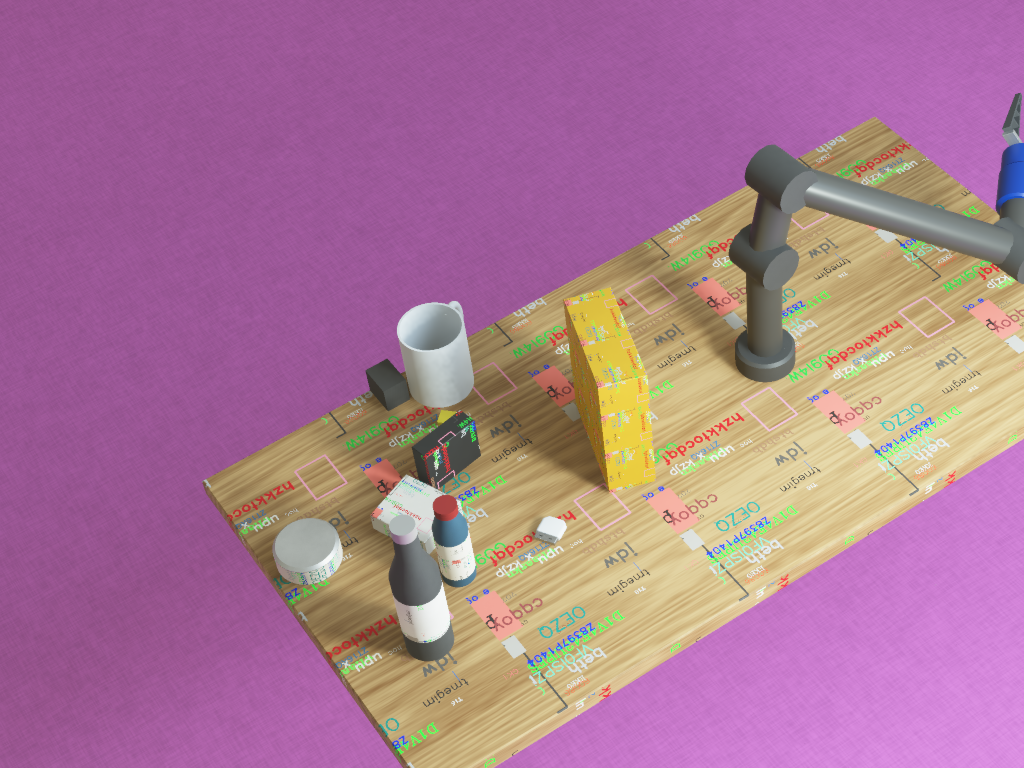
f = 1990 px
The spot at column 982, row 606 or the spot at column 439, row 564: which one is nearer the camera?
1: the spot at column 982, row 606
2: the spot at column 439, row 564
Answer: 2
Range to the spot at column 948, row 227?
1: 5.67m
2: 2.50m
3: 8.54m
4: 3.76m
Answer: 2
Which is further off, the spot at column 329, row 202 or the bottle located at column 452, row 542?
1: the spot at column 329, row 202
2: the bottle located at column 452, row 542
Answer: 1
At what distance from the camera does the spot at column 884, row 174 appear?
1: 2.88m
2: 1.54m
Answer: 1
Depth check: which is nearer the camera, the spot at column 822, row 53 or the box located at column 446, row 450?
1: the box located at column 446, row 450
2: the spot at column 822, row 53
Answer: 1
